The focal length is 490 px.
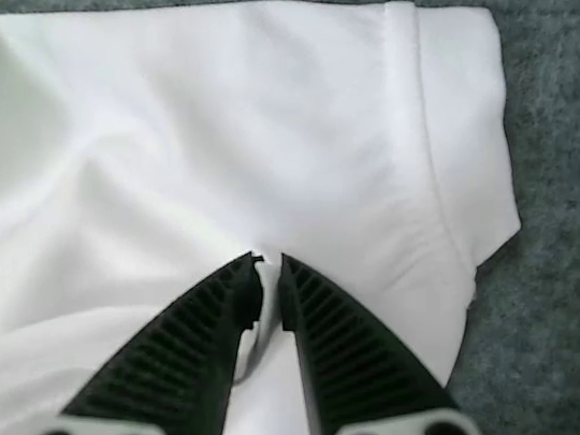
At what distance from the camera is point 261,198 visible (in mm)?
152

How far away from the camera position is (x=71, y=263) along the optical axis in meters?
0.15

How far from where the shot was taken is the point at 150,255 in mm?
154

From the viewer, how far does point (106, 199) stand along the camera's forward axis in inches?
6.07

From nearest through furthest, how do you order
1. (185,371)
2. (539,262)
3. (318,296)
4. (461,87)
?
(185,371) → (318,296) → (461,87) → (539,262)

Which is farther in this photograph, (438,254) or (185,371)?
(438,254)

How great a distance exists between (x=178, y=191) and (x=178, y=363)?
7.1 centimetres

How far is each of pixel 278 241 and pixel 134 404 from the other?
7.4 centimetres

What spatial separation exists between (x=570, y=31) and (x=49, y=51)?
0.17 m

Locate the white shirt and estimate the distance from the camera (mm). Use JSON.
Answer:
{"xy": [213, 127], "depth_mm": 153}

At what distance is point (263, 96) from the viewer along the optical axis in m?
0.15

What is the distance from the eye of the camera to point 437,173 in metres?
0.15

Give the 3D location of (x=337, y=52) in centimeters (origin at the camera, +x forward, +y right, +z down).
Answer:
(15.3, 1.5, -5.2)

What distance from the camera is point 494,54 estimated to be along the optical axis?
0.495 feet

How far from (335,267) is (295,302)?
3.5 cm

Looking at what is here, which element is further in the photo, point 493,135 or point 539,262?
point 539,262

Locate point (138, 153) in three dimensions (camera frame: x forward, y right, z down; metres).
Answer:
(0.154, -0.048, -0.020)

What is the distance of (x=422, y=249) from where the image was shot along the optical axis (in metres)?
0.15
